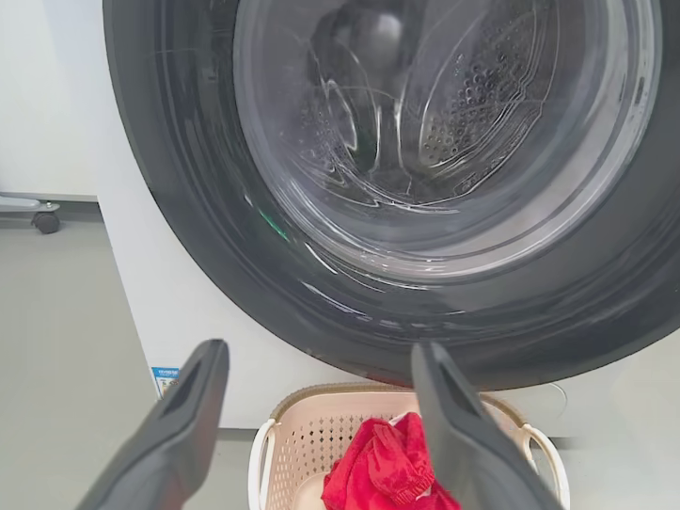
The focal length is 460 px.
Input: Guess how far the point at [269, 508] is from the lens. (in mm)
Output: 393 mm
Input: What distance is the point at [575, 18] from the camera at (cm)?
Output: 37.0 cm
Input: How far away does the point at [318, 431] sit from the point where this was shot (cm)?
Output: 51.0 cm
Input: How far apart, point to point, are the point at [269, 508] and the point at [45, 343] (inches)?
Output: 22.0 in
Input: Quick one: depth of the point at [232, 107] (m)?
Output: 0.401 m
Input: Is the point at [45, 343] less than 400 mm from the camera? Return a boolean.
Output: false
